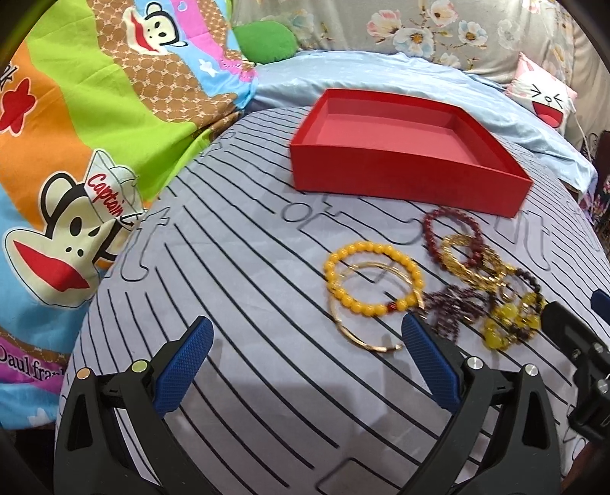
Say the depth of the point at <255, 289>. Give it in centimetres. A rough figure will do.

Approx. 16 centimetres

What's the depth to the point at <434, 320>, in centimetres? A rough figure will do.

Approx. 13 centimetres

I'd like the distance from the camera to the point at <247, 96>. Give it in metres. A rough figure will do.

Approx. 0.44 metres

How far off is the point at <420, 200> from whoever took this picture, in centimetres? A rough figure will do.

Approx. 20 centimetres

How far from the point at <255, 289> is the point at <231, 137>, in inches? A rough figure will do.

Approx. 11 inches

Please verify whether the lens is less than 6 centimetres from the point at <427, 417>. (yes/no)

No

